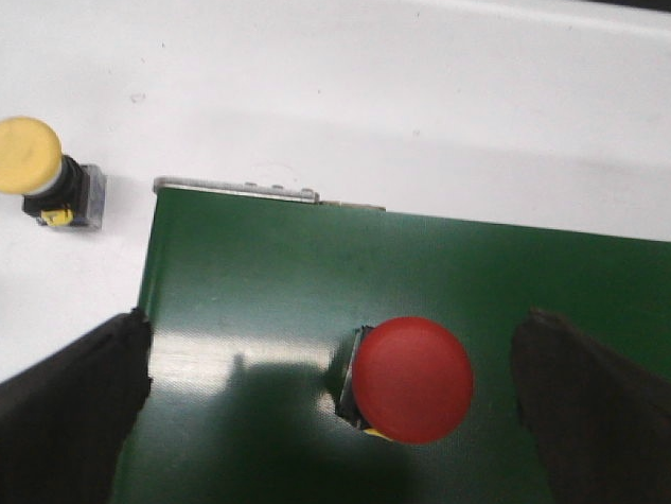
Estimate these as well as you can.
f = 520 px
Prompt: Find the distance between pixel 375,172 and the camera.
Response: 12.9 in

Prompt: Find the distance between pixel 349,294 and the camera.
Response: 9.5 in

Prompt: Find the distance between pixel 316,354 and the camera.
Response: 9.3 in

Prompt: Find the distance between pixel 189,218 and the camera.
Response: 9.6 in

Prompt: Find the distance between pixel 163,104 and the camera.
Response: 13.0 in

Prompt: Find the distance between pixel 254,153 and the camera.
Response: 12.8 in

